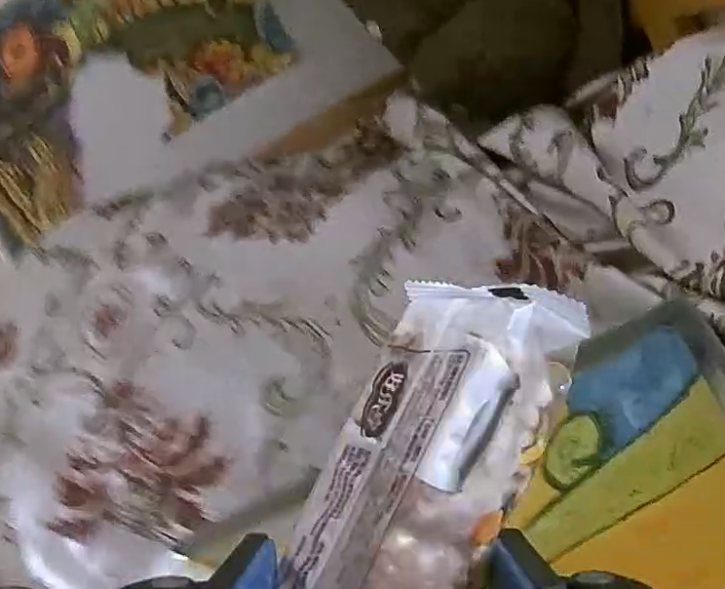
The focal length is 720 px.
Input: Find the distance between pixel <720, 36> and the camera. Round it.
Output: 37 centimeters, roughly.
Input: Determine whether pixel <553, 504> or pixel <120, 489> is closer to the camera.
Output: Pixel <553, 504> is nearer.
Input: Relative to the camera, is pixel <645, 476> nearer than pixel <126, 119>? (Y/N)
Output: Y
Input: State how much farther from the camera pixel <164, 393> is than pixel <566, 562>. Round it.
Output: By about 29 centimeters.
Input: What's the 3D distance pixel <553, 504> to pixel <720, 36>? Round it.
Output: Somewhere around 29 centimeters.
